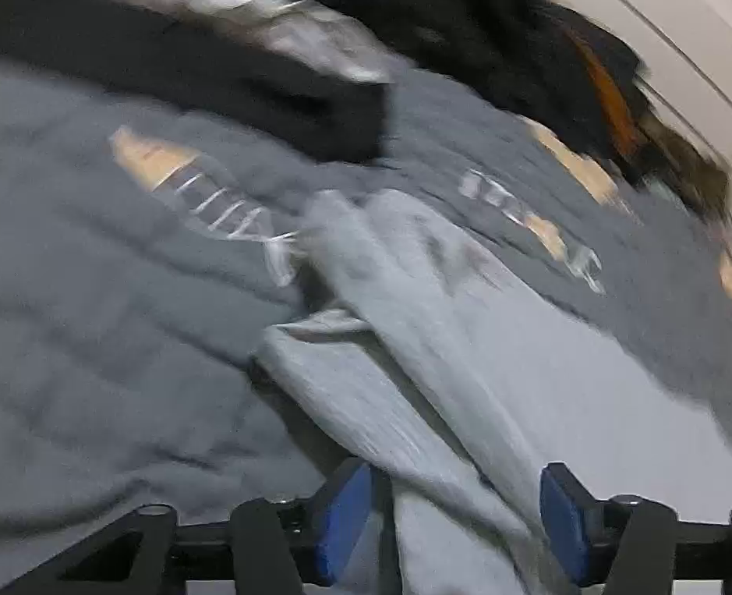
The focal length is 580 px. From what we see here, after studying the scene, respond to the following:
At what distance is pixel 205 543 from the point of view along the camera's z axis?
92 millimetres

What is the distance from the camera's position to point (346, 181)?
0.425 m

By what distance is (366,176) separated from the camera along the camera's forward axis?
45.0 centimetres

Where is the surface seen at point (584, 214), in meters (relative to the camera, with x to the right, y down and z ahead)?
(0.287, -0.114, 0.732)

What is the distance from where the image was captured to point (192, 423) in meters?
0.231

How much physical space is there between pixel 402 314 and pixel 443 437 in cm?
5.8

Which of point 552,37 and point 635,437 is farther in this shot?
point 552,37

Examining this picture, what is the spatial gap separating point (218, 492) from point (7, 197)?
175mm

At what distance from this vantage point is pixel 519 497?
0.757 feet

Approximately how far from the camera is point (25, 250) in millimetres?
234

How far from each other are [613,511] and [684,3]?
191.6cm

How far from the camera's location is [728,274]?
108.0 cm

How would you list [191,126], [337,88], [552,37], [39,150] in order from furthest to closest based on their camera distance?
[552,37] > [337,88] > [191,126] > [39,150]

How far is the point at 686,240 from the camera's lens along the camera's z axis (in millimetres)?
1019

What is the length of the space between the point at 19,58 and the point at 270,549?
36.1 cm

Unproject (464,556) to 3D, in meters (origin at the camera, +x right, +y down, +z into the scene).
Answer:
(0.040, 0.110, 0.229)

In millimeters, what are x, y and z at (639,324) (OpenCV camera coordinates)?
(291, 26, 575)

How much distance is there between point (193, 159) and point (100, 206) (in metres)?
0.081

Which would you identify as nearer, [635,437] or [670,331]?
[635,437]

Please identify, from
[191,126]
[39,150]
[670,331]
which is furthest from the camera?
[670,331]

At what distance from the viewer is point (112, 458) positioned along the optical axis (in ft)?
0.658

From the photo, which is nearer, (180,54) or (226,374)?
(226,374)

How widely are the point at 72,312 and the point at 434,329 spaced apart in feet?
0.532
